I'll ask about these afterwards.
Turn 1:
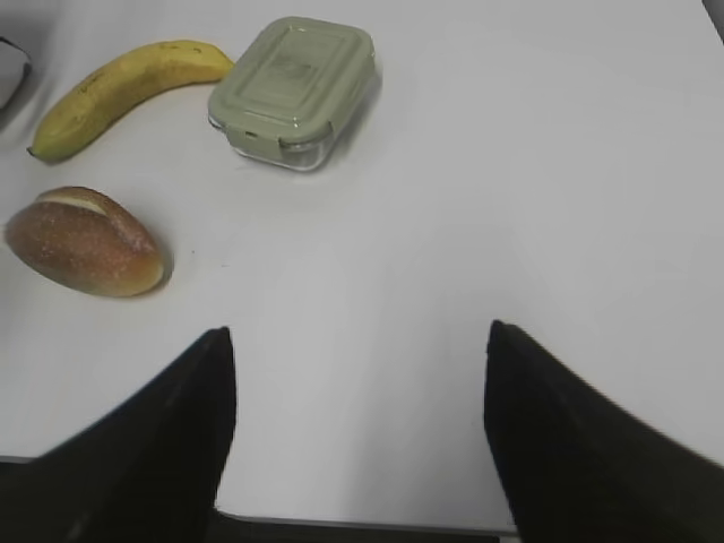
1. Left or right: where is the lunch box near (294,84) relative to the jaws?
left
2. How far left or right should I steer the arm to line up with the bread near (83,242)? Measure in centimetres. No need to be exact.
18 left
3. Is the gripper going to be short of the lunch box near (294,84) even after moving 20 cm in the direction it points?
Yes
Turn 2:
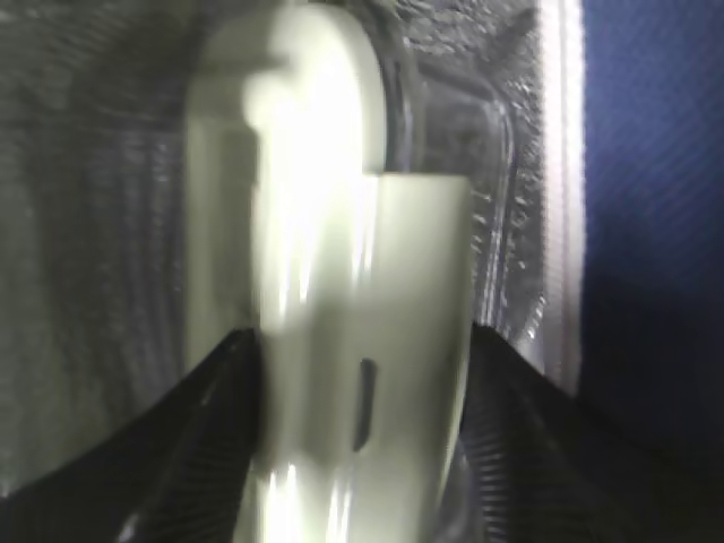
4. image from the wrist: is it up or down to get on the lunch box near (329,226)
up
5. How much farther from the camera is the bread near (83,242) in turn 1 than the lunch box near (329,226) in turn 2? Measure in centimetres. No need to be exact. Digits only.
27
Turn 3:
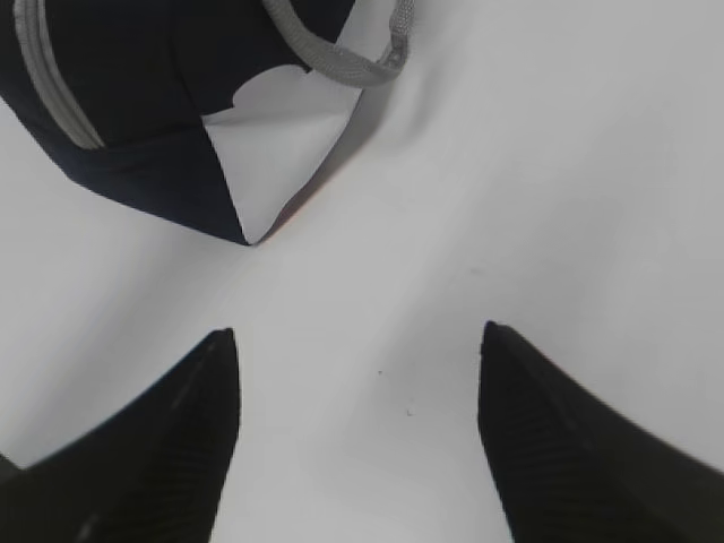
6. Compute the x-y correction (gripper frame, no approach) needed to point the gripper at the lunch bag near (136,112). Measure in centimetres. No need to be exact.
10 left and 3 up
